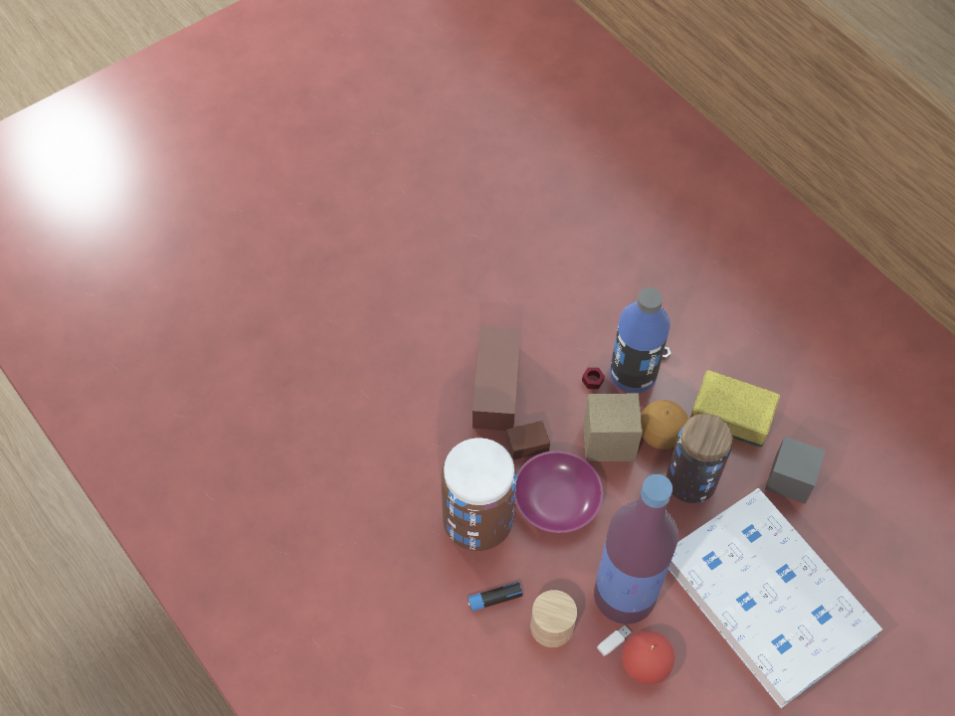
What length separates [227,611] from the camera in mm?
1525

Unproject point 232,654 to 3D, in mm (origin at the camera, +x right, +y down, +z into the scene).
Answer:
(-289, 350, 1498)

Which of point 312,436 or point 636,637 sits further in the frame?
point 312,436

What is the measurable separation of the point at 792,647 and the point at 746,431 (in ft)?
0.94

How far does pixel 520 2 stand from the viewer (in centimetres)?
206.3

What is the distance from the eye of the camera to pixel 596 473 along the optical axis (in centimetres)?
159.8

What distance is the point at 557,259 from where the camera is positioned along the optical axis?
179.9cm

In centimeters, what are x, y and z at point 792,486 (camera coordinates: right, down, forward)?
(39.3, 16.1, 158.3)

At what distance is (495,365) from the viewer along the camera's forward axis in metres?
1.65

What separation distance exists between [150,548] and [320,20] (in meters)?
0.92

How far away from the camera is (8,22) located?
3007 millimetres

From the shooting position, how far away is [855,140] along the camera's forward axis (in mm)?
1690

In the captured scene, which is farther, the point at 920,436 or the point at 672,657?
the point at 920,436

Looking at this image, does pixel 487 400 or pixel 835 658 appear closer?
pixel 835 658

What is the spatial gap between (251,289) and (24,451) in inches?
35.31

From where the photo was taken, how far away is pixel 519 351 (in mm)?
1719

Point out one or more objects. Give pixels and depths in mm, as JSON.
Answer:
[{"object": "sponge", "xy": [737, 406], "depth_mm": 1635}, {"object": "block", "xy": [795, 469], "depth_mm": 1572}]

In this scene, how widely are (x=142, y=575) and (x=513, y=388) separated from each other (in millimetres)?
516
